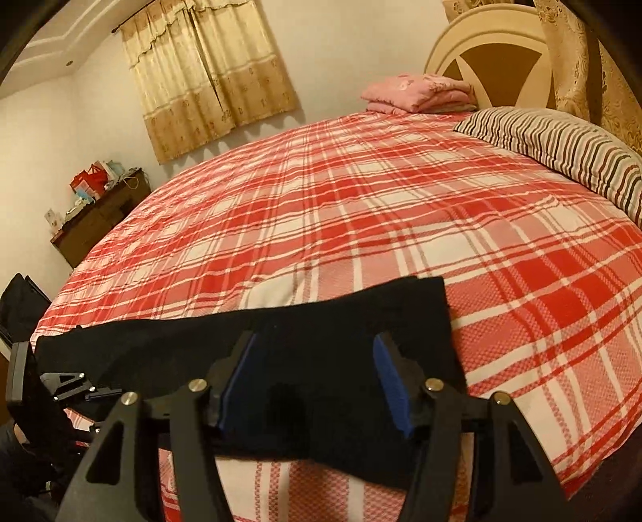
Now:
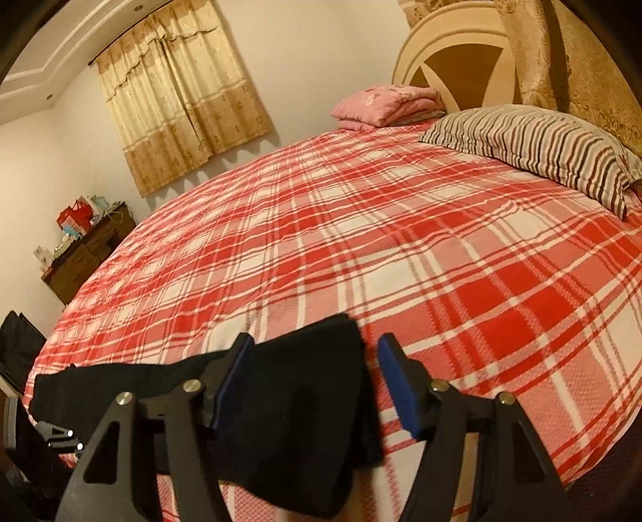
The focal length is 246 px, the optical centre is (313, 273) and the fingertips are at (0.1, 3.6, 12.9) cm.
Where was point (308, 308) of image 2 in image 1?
[365, 271]
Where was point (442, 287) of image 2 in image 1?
[501, 261]
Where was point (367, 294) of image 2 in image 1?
[428, 261]
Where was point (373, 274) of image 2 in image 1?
[431, 244]
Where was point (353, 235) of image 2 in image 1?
[400, 207]
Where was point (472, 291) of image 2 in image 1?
[528, 268]
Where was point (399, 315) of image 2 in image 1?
[464, 282]
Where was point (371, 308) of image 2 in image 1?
[436, 274]
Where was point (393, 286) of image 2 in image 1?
[453, 256]
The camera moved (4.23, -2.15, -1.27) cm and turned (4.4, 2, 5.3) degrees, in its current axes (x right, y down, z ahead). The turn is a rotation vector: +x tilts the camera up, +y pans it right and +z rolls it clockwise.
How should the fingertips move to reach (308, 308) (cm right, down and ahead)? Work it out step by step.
Same point in image 1: (365, 271)
Lens distortion: small
Corrected for the turn = (365, 271) rotated by (-4.4, -2, -5.3) degrees = (357, 285)
Disparity in x = 357 − 308 = 49 px
Pixels from centre = 357 − 313 = 44 px
Depth = (focal length × move right − pixels from centre × move ahead) / disparity = (246 × 4.23 − 44 × (-1.27)) / 49 = (1040.58 − (-55.88)) / 49 = 1096.46 / 49 = 22.4 cm
Right of the camera = (x − centre x) × depth / focal length = (308 − 313) × 22.4 / 246 = -0.5 cm
Down from the camera = (y − centre y) × depth / focal length = (308 − 273) × 22.4 / 246 = 3.2 cm
Offset = (right, down, depth) − fingertips = (-0.5, 3.2, 22.4) − (0.1, 3.6, 12.9) = (-0.6, -0.4, 9.5) cm
Between the fingers? no
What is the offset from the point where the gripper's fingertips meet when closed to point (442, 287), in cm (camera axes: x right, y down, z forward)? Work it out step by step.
Same point in image 1: (501, 261)
Lens distortion: too large to triangulate
Estimated depth ≈ 17.0 cm
Right of the camera ≈ 9.9 cm
Down from the camera ≈ 1.0 cm
Offset = (right, down, depth) − fingertips = (9.9, 1.0, 17.0) − (0.1, 3.6, 12.9) = (9.8, -2.6, 4.1) cm
Between the fingers? no
